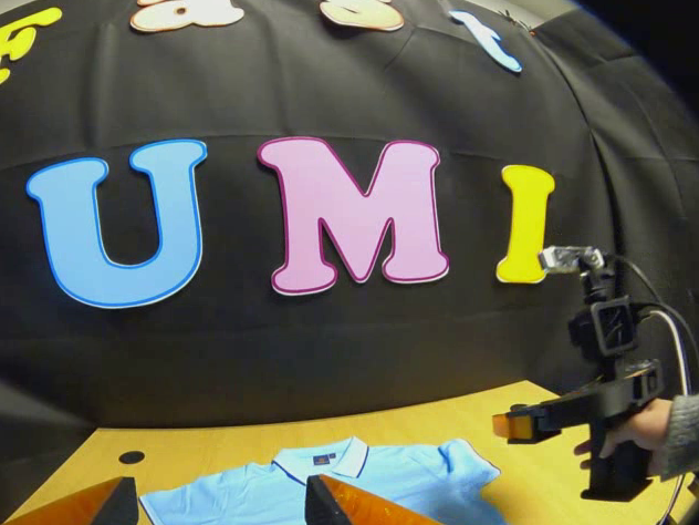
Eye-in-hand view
Which is at less depth: the surface at [441, 99] or the surface at [191, 501]?
surface at [191, 501]
What depth does the camera see the surface at [326, 418] at in centimetres?
66.8
Camera-to-surface at [267, 258] range in centimetres?
59.5
Estimate the camera's range to the surface at [246, 299]. Give it in centimetres.
58.8
